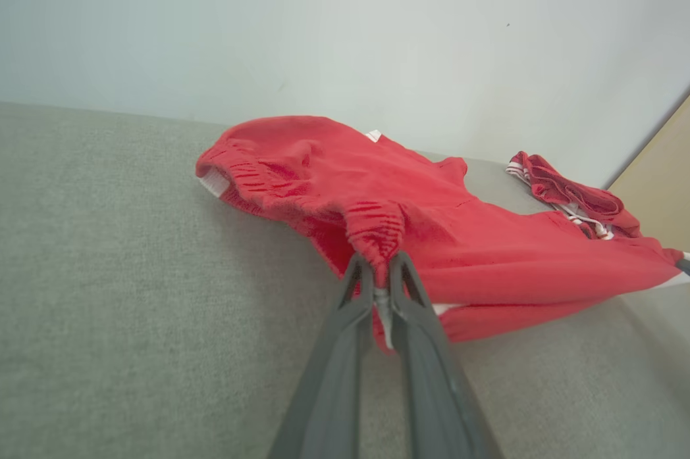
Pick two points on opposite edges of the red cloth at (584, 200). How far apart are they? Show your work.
True size: about 18.1 cm
Opposite edges: (522, 168), (639, 230)
Apparent size = sqrt((639 - 522)^2 + (230 - 168)^2) = 132 px
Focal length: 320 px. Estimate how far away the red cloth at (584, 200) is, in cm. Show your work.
Depth = focal length * true size / apparent size = 320 * 18.1 / 132 = 43.9 cm
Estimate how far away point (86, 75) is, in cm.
37.1
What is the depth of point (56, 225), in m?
0.156
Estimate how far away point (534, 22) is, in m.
0.590
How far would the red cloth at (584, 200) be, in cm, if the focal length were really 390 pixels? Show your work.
Depth = focal length * true size / apparent size = 390 * 18.1 / 132 = 53.5 cm
